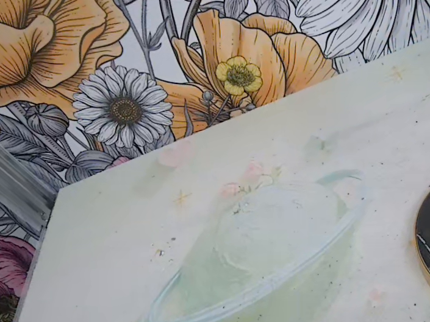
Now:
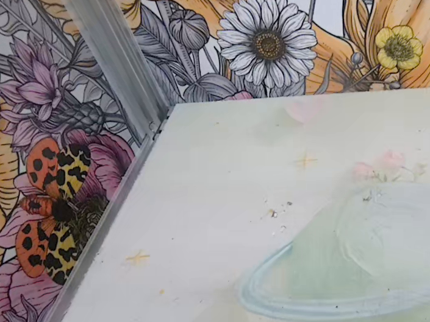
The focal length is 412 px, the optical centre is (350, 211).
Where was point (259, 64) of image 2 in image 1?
[124, 129]
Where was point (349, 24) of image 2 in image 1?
[188, 70]
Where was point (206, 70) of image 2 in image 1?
[77, 150]
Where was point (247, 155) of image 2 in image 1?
[130, 212]
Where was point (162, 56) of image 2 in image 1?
[31, 151]
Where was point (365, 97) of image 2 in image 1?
[226, 125]
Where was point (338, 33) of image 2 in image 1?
[182, 81]
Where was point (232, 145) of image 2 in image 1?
[116, 208]
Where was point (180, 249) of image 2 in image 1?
[84, 312]
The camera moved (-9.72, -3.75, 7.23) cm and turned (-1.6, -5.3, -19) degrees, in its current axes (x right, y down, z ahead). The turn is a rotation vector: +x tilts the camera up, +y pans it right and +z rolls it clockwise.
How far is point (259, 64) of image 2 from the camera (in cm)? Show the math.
In image 1: (124, 129)
Lens distortion: small, but non-square pixels can throw off triangulation
Depth ≈ 55.4 cm
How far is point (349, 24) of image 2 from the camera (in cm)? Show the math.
In image 1: (188, 70)
Lens distortion: small, but non-square pixels can throw off triangulation
Depth ≈ 50.7 cm
